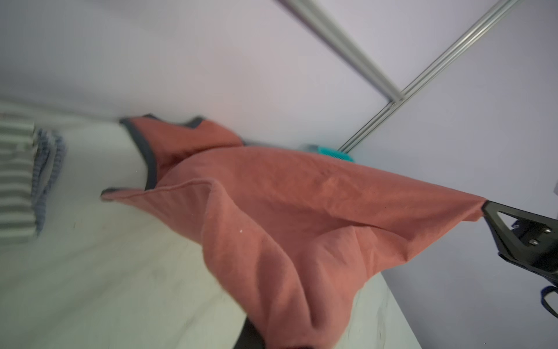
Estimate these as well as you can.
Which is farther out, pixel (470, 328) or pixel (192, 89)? Pixel (470, 328)
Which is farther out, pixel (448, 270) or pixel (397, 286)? Pixel (397, 286)
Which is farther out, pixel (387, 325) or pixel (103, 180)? Pixel (387, 325)
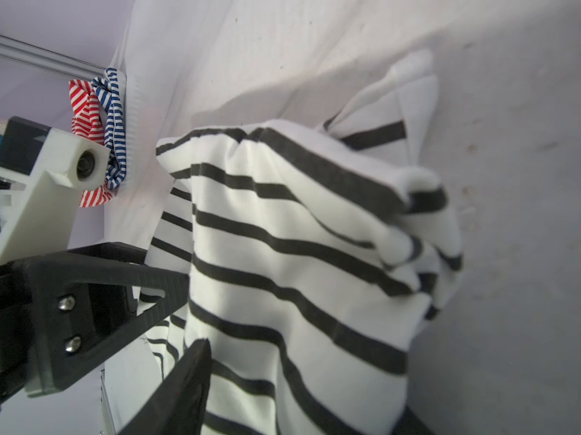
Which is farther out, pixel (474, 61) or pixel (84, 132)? Pixel (84, 132)
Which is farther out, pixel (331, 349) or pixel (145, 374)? Pixel (145, 374)
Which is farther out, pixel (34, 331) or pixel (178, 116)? Pixel (178, 116)
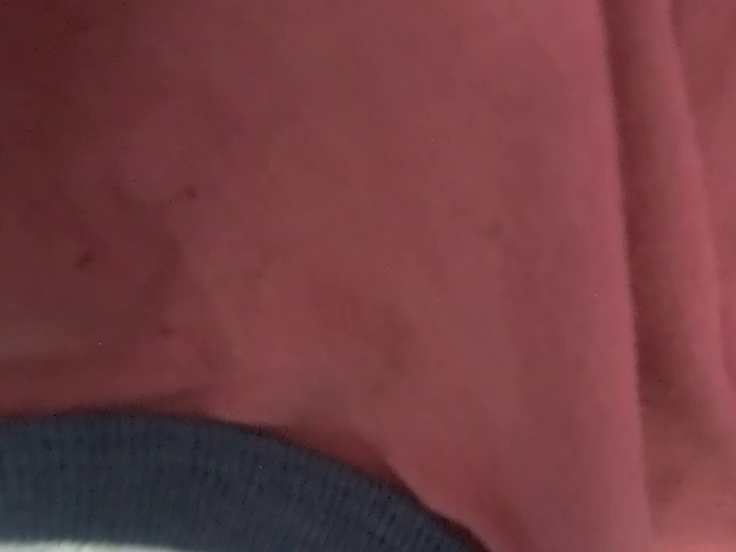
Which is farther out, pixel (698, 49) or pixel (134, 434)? Pixel (134, 434)
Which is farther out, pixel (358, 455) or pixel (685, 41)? Pixel (358, 455)
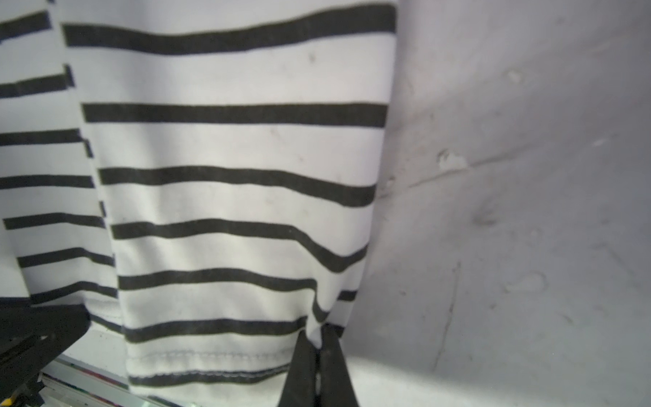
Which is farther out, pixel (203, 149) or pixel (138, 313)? Pixel (138, 313)
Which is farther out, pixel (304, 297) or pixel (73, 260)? Pixel (73, 260)
